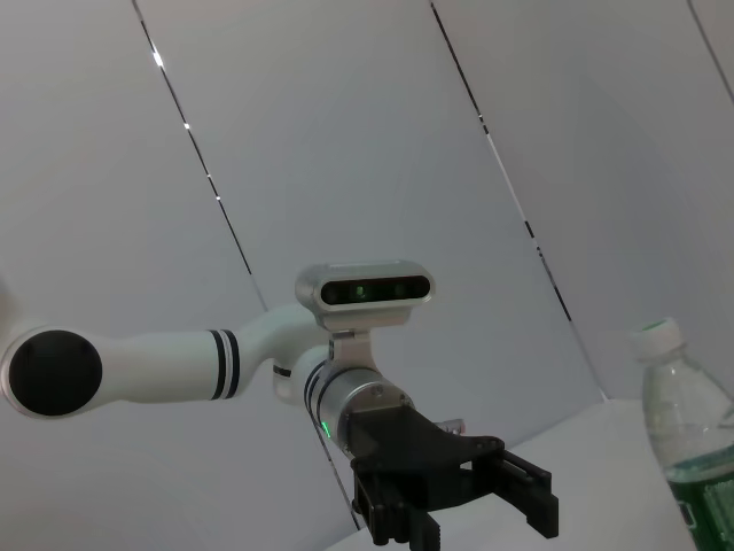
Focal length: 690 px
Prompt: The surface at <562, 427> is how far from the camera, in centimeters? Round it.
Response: 97 cm

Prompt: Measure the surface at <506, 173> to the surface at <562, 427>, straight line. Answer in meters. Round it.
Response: 0.37 m

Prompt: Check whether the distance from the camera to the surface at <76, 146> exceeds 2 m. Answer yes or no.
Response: no

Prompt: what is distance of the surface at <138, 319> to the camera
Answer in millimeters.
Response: 881 mm

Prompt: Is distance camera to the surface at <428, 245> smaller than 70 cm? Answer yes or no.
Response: no

